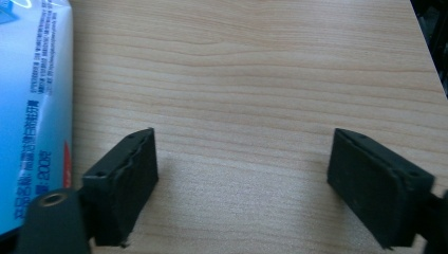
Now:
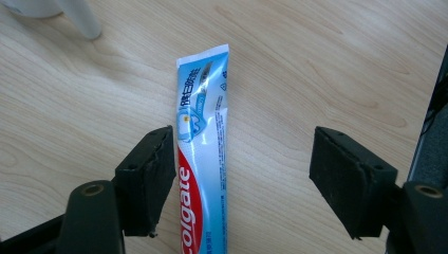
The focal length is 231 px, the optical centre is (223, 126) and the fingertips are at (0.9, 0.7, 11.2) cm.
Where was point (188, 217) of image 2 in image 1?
out of view
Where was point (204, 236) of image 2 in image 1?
out of view
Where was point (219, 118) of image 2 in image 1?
[49, 16]
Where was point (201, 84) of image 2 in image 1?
out of view
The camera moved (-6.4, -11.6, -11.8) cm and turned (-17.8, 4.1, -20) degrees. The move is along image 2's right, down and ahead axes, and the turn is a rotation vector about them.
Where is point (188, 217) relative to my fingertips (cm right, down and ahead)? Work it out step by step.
In image 1: out of view, so can't triangulate
Depth by eye ≈ 17.9 cm
Right of the camera = (x − centre x) × depth ÷ focal length = (188 − 223) × 17.9 ÷ 231 = -2.7 cm
Down from the camera = (y − centre y) × depth ÷ focal length = (217 − 126) × 17.9 ÷ 231 = 7.1 cm
From the fingertips = (right, down, depth) − fingertips = (-2.7, 7.1, 17.9) − (0.9, 0.7, 11.2) = (-3.6, 6.4, 6.7) cm
Would closing now pinch that exact spot? no
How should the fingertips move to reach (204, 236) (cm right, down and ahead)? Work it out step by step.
In image 1: out of view, so can't triangulate
Depth by eye ≈ 17.7 cm
Right of the camera = (x − centre x) × depth ÷ focal length = (204 − 223) × 17.7 ÷ 231 = -1.5 cm
Down from the camera = (y − centre y) × depth ÷ focal length = (236 − 126) × 17.7 ÷ 231 = 8.4 cm
From the fingertips = (right, down, depth) − fingertips = (-1.5, 8.4, 17.7) − (0.9, 0.7, 11.2) = (-2.4, 7.7, 6.5) cm
Would closing now pinch that exact spot? no
